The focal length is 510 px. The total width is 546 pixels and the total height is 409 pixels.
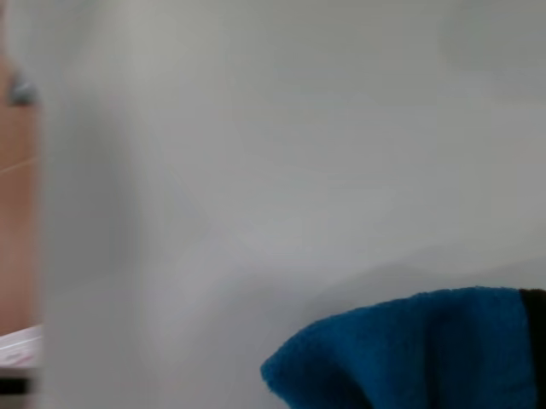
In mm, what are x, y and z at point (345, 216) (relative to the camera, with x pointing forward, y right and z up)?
(263, 34, -6)

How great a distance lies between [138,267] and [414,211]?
164mm

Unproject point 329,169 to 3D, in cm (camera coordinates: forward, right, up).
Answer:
(27.0, 2.7, 1.9)

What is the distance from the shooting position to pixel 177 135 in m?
0.31

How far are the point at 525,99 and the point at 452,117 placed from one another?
0.106 feet

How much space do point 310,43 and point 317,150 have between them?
0.06 m

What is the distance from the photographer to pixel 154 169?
0.32 meters

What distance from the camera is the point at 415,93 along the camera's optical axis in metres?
0.26

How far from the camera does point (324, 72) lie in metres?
0.28

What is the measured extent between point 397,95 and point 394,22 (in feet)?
0.13

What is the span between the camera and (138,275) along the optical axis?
30.8 centimetres

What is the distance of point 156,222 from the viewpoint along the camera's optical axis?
30.9 cm

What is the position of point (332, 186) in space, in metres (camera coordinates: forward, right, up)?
(0.268, 0.028, 0.010)

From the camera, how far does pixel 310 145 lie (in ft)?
0.91

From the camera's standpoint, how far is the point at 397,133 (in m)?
0.26

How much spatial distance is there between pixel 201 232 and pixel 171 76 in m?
0.10

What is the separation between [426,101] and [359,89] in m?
0.04

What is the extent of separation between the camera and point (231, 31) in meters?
0.31
